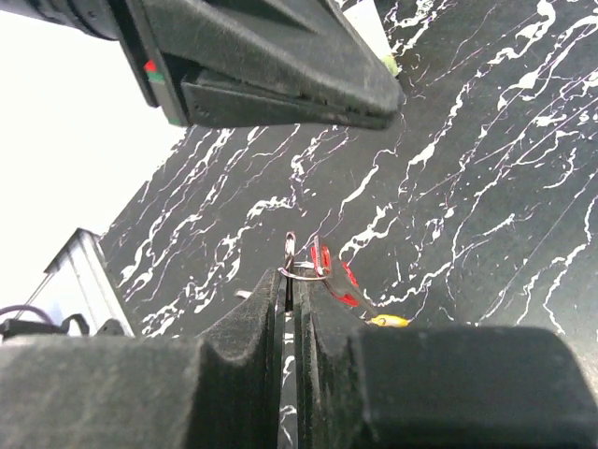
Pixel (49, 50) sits 18.7in from the camera.
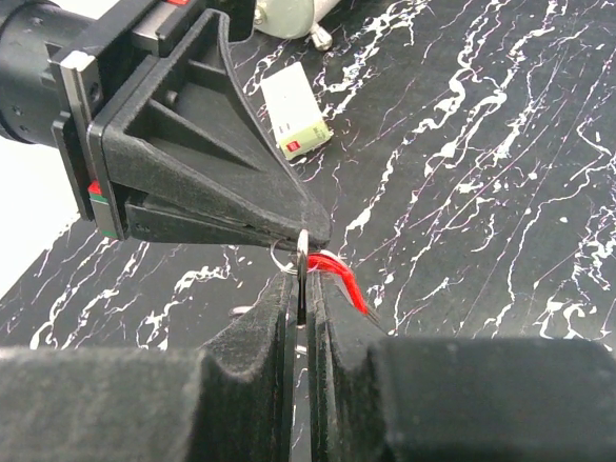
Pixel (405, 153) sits 16.4in from the camera.
